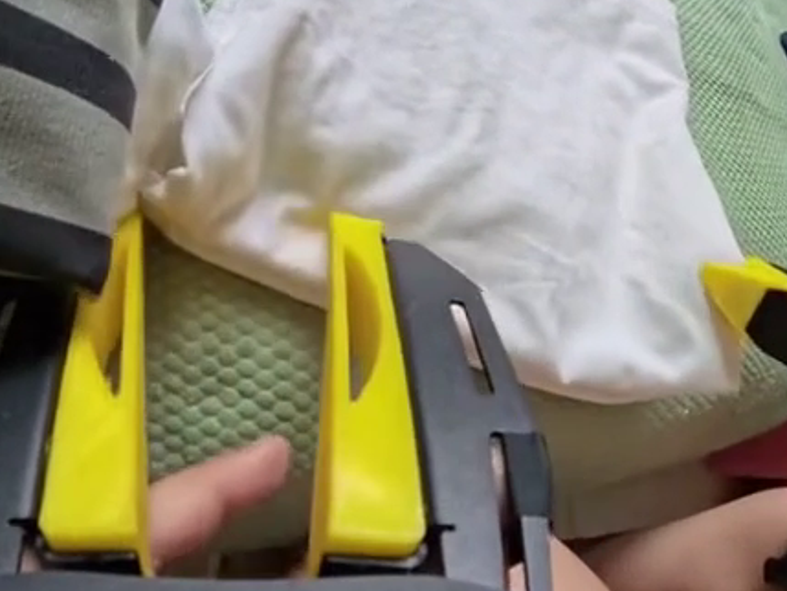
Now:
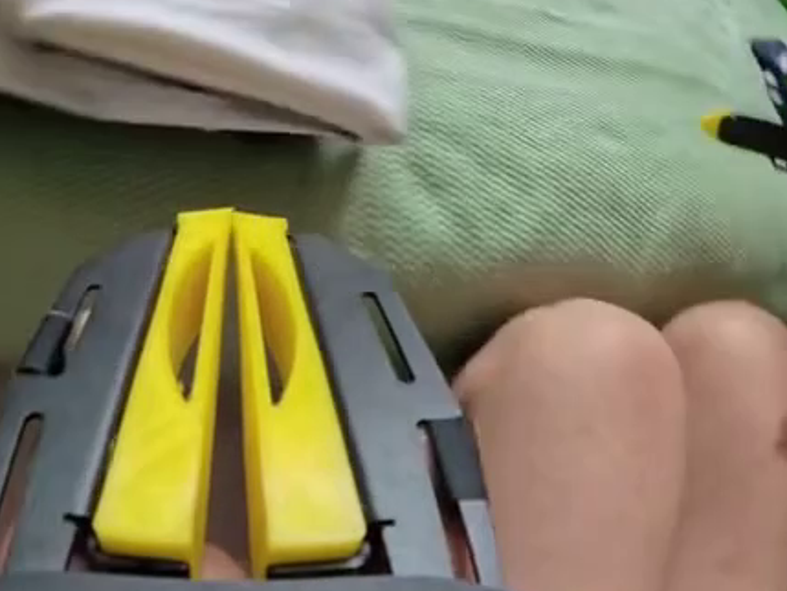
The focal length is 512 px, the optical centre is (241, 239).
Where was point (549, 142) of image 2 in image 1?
[540, 205]
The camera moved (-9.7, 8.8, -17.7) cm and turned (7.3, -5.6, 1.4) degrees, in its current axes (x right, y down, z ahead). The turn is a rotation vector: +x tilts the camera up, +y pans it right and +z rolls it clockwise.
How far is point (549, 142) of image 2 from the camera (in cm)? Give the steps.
Same point in image 1: (540, 205)
Lens distortion: too large to triangulate
Estimated depth ≈ 37.8 cm
